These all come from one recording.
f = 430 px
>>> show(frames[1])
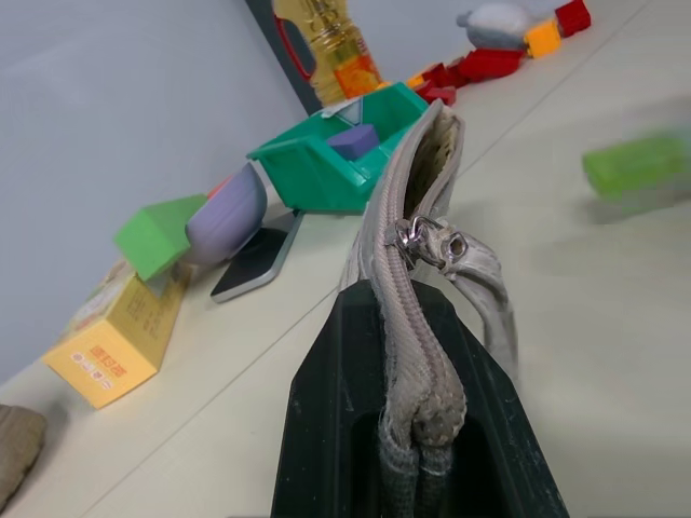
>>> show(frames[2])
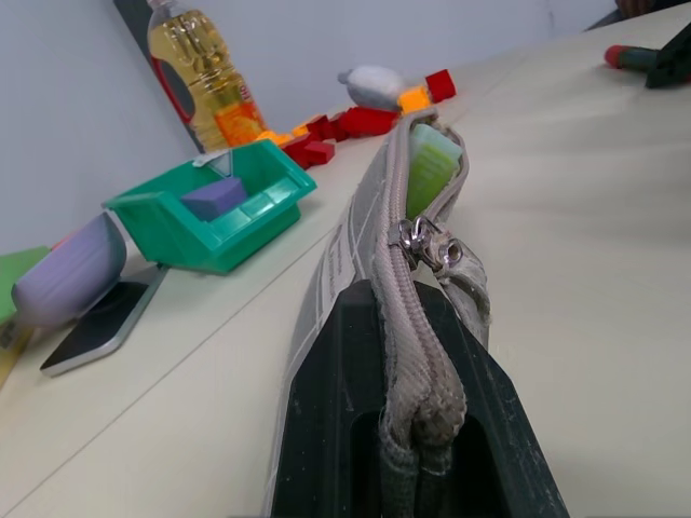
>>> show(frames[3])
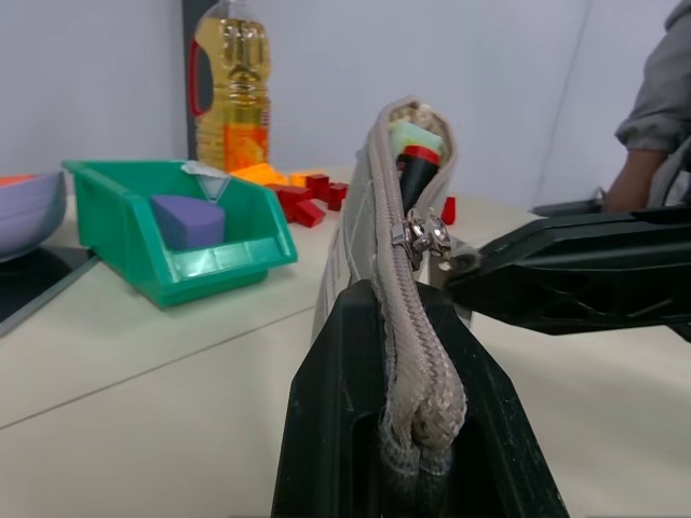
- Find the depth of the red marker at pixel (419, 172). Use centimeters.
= 12.6
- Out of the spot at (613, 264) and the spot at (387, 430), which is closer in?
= spot at (387, 430)
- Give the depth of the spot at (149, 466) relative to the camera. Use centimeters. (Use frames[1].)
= 23.5
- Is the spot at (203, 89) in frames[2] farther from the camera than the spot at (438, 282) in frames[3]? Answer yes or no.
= yes
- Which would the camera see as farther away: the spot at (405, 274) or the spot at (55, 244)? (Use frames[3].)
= spot at (55, 244)
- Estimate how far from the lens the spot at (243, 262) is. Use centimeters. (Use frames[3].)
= 31.6
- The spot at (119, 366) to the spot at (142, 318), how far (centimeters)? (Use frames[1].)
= 4.3
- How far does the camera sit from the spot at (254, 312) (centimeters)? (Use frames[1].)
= 33.1
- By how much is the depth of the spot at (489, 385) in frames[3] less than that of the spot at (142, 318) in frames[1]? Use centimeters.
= 28.9
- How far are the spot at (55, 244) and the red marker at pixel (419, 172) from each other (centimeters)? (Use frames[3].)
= 37.6
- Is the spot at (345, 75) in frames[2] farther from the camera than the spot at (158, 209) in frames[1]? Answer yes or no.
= yes
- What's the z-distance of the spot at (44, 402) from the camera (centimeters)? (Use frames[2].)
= 29.7
